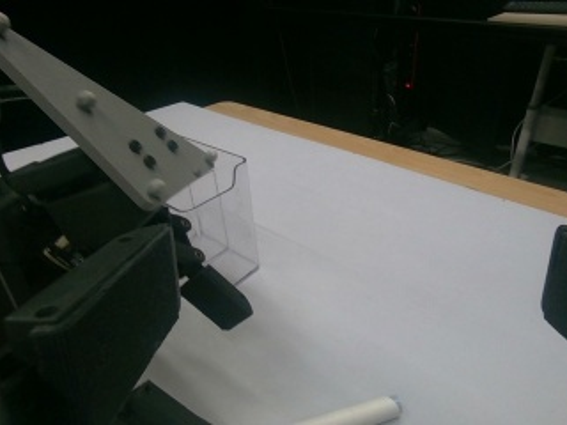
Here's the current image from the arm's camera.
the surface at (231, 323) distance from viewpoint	23.7 centimeters
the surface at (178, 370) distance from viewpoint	25.3 centimeters
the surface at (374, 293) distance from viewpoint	29.8 centimeters
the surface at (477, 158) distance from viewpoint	195.8 centimeters
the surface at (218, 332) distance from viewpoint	27.8 centimeters
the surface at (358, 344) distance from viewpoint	25.9 centimeters
